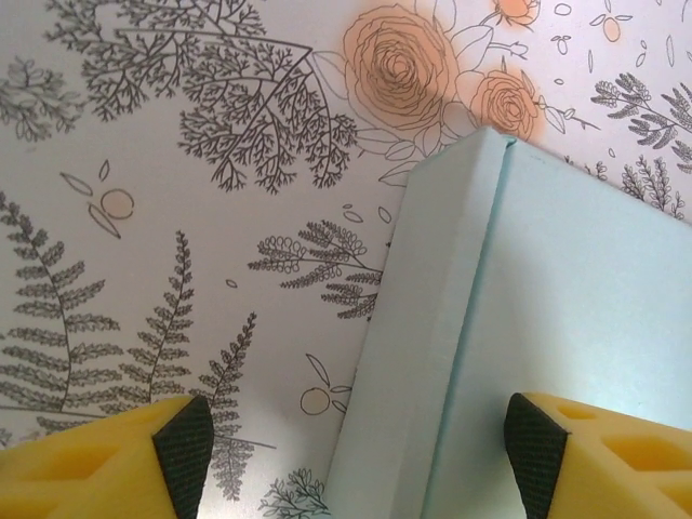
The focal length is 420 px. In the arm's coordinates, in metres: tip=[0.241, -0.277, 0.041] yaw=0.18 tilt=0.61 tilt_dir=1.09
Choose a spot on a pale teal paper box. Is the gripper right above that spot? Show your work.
Pale teal paper box: pixel (534, 278)
Spot straight below the gripper: (318, 383)
Error right in the image: about 0.042 m
Error up in the image: about 0.030 m
Image right, in the arm's axes = (cos(yaw), sin(yaw)) = (cos(0.18), sin(0.18)) = (0.984, 0.179)
Image up, in the arm's axes = (-sin(yaw), cos(yaw)) = (-0.179, 0.984)
Move = error right * image right + error up * image up = 0.042 * (0.984, 0.179) + 0.030 * (-0.179, 0.984) = (0.036, 0.037) m
Target = tip + move = (0.241, -0.277) + (0.036, 0.037) = (0.277, -0.240) m
Length of the move = sqrt(0.036^2 + 0.037^2) = 0.052 m
Lined up (within 0.02 m)? 0.052 >= 0.02, so no
